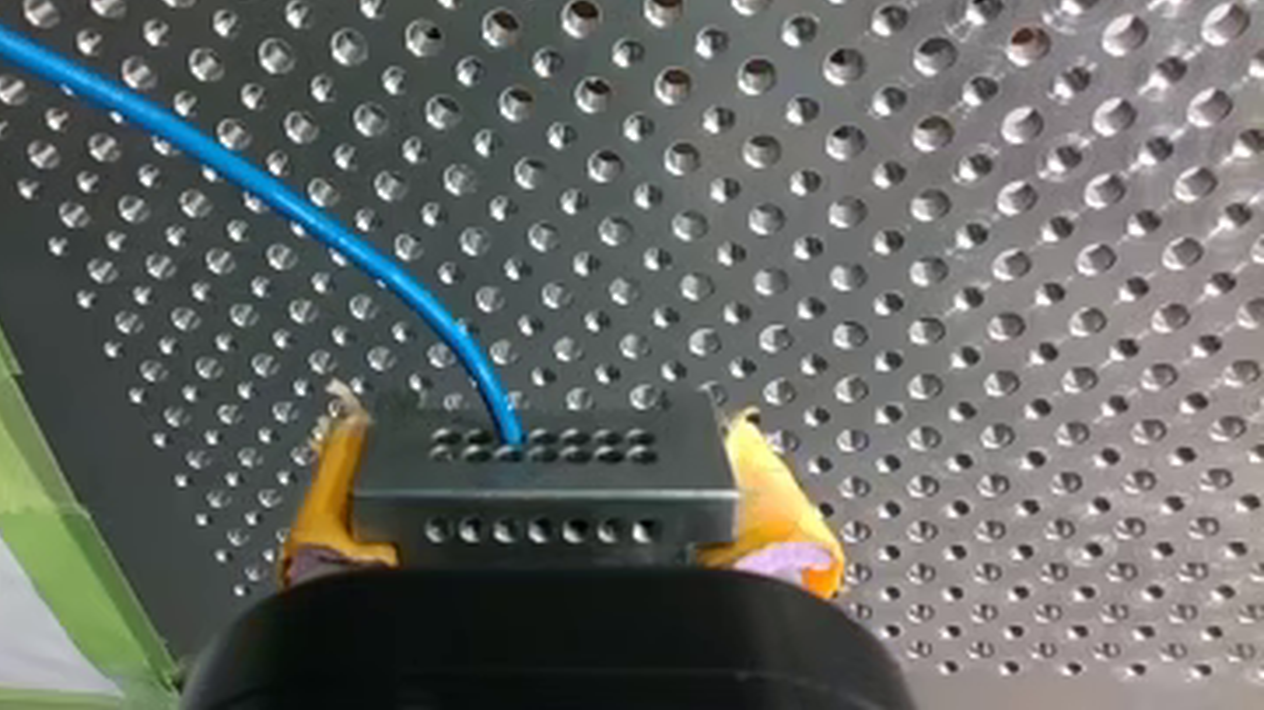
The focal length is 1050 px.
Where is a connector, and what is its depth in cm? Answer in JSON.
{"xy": [544, 463], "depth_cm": 11.8}
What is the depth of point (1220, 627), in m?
0.342
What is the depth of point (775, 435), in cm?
32.7
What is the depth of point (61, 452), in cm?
38.3
